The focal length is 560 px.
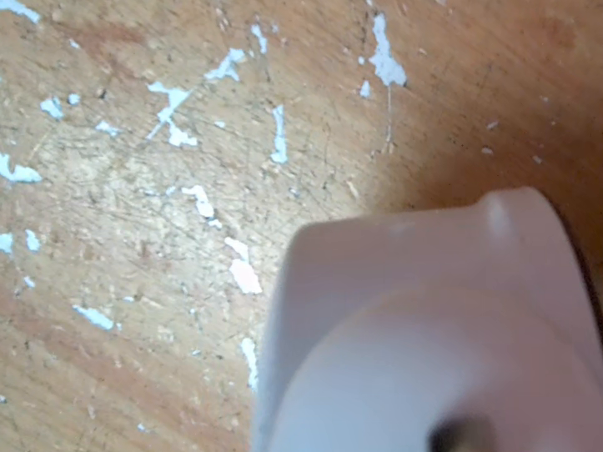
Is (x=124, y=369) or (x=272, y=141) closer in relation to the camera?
(x=272, y=141)

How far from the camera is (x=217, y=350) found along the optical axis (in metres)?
0.169

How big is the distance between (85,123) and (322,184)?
6.3cm

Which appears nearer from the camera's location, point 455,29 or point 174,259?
point 455,29

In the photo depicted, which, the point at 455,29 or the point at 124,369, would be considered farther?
the point at 124,369

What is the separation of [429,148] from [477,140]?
0.040 ft

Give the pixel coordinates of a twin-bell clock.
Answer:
[426,440]

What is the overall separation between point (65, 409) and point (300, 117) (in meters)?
0.108

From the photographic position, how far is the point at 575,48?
120mm

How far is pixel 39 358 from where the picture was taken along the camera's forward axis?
0.613ft

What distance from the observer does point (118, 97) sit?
6.25 inches

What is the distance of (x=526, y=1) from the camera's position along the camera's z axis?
121 millimetres

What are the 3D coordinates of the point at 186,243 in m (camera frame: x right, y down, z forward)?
(-0.028, 0.004, 0.164)

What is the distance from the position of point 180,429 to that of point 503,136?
0.397 feet

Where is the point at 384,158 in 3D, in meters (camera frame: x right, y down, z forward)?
(0.021, -0.016, 0.141)

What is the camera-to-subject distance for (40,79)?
164 mm

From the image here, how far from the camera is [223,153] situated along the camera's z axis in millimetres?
154

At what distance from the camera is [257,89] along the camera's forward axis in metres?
0.147
